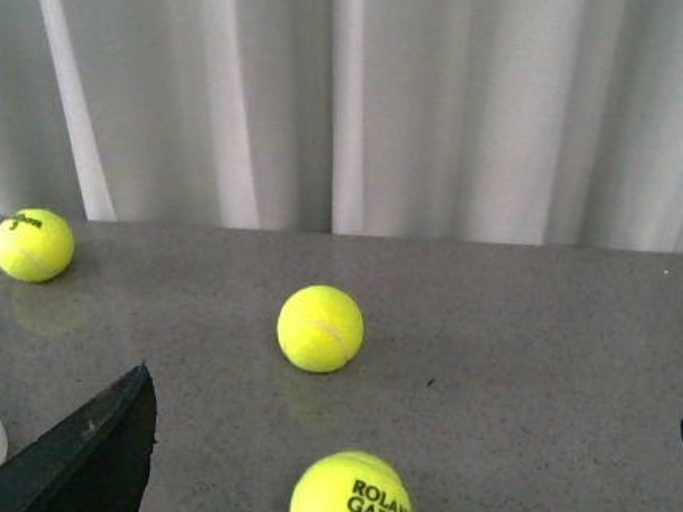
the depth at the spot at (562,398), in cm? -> Somewhere near 48.2 centimeters.
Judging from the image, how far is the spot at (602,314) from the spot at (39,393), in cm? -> Close to 48.2 centimeters.
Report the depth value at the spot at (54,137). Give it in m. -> Close to 0.691 meters.
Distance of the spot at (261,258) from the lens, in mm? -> 654 millimeters or so.
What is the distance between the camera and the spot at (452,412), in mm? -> Close to 470 millimeters.
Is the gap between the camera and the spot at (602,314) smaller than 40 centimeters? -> no
